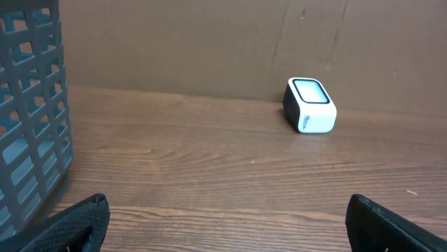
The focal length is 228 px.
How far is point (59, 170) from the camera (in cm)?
26.0
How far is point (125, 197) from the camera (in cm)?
30.0
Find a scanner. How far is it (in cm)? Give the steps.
Pixel: (310, 105)
Opposite edges: (283, 104), (335, 107)
Apparent span = sqrt((335 - 283)^2 + (107 - 104)^2) = 52 px
Physical span: about 11.6 cm
Distance = focal length * physical span / apparent span = 228 * 11.6 / 52 = 50.9 cm
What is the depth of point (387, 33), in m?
0.560
